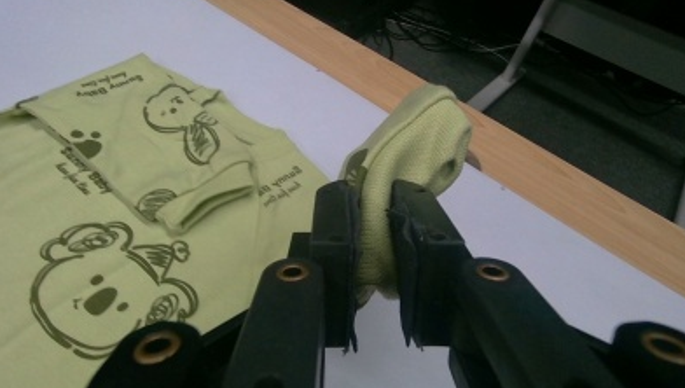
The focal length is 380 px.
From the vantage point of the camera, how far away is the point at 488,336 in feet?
0.194

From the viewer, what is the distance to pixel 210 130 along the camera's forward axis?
0.283 meters

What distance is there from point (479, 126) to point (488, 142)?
22 millimetres

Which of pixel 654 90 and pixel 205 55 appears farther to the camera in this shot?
pixel 654 90

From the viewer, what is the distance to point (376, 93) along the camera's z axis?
0.389 m

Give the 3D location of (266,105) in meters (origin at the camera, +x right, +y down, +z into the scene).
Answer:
(-0.065, -0.076, 0.324)

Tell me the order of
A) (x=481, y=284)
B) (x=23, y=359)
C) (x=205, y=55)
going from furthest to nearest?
(x=205, y=55), (x=23, y=359), (x=481, y=284)

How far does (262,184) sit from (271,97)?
102 millimetres

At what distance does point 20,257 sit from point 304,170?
178mm

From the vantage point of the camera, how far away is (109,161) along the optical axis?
0.833 feet

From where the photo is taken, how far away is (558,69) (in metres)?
1.740

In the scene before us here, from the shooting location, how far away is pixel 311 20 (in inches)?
18.10

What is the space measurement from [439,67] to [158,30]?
1432 mm

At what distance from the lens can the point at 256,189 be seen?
0.263 m

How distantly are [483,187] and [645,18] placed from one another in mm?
1529

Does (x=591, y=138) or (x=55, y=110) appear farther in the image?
(x=591, y=138)

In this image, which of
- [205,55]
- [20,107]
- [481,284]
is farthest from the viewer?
[205,55]

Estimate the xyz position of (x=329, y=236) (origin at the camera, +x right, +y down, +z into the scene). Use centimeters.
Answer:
(-0.3, 0.9, 8.0)

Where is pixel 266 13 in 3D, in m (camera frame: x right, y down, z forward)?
(-0.092, -0.220, 0.454)

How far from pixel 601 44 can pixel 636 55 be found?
113 millimetres

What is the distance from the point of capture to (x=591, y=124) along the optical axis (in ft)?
4.977

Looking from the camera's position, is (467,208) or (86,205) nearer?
(86,205)

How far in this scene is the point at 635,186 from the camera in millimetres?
1343
